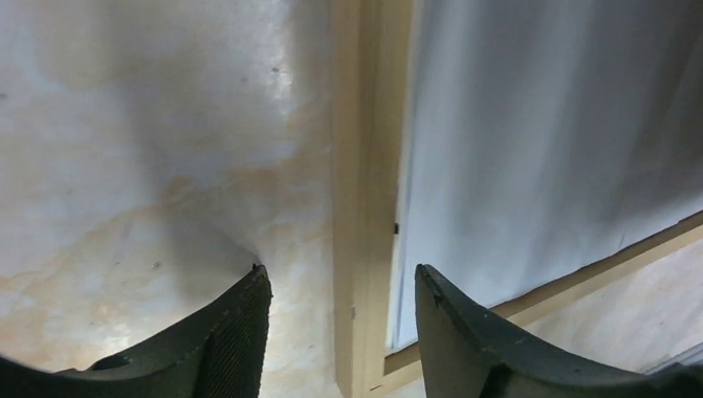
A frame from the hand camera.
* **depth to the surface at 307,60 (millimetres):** 121
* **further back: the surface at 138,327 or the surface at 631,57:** surface at 631,57
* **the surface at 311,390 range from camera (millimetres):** 198
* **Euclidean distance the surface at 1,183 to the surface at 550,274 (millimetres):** 234
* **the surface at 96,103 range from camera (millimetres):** 101
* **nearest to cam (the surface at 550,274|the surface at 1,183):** surface at 1,183
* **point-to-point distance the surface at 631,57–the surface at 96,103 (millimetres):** 195
